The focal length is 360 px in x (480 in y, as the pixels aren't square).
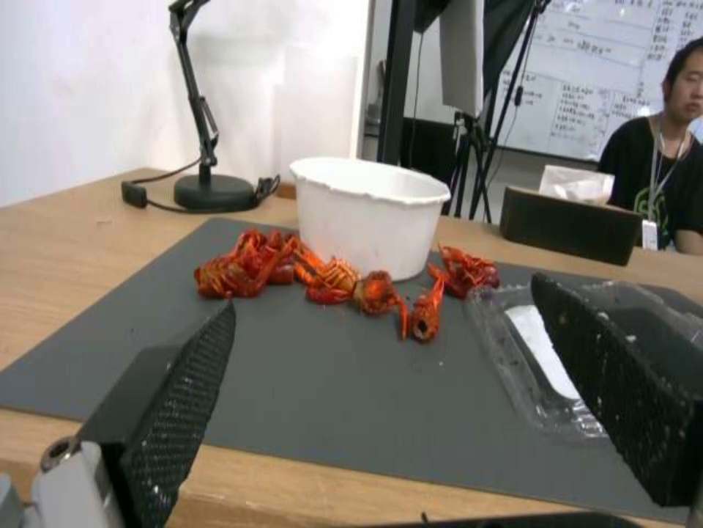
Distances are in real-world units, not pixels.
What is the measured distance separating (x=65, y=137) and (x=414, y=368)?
3.053 feet

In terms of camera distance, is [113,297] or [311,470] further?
[113,297]

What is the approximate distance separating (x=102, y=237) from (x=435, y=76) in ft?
8.038

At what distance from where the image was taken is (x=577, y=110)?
2347 millimetres

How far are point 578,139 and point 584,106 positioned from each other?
0.160 meters

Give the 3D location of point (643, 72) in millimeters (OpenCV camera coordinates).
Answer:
(1898, -958, 2292)

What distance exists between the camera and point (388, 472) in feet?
0.748

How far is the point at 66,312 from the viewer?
0.332 metres

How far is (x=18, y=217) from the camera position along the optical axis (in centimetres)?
50.0

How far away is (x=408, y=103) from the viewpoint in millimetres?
2607

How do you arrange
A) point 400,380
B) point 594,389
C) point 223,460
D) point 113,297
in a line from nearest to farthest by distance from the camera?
point 594,389 < point 223,460 < point 400,380 < point 113,297

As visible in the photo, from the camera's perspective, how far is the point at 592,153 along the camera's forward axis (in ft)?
7.954

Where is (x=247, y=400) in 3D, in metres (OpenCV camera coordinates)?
(-0.076, 0.073, 0.265)

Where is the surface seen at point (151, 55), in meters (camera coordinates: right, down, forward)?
(-0.434, -0.348, 0.769)

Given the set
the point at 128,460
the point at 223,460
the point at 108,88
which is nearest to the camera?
the point at 128,460

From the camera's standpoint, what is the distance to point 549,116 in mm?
2359

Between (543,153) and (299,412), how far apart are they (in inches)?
104.19

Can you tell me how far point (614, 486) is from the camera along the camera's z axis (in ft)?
0.783

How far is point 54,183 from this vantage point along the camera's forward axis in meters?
0.852

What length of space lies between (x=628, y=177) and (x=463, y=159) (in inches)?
32.17

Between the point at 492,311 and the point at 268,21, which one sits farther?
the point at 268,21

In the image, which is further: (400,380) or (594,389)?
(400,380)

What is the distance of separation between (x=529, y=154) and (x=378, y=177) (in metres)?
2.245
